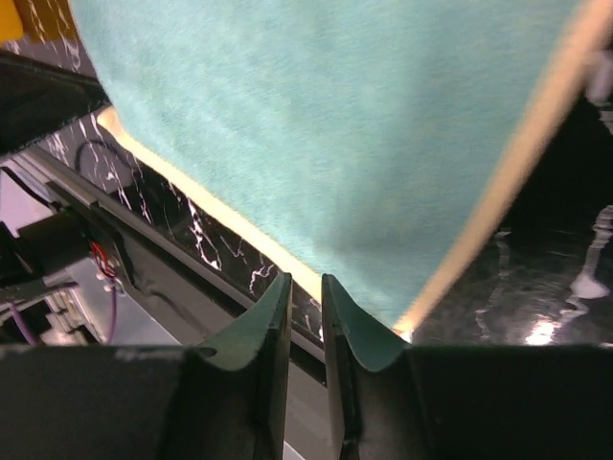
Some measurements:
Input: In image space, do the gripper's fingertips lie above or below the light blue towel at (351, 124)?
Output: below
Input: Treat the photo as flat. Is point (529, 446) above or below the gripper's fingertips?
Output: below
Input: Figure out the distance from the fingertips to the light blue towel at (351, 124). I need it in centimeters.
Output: 6.3 centimetres
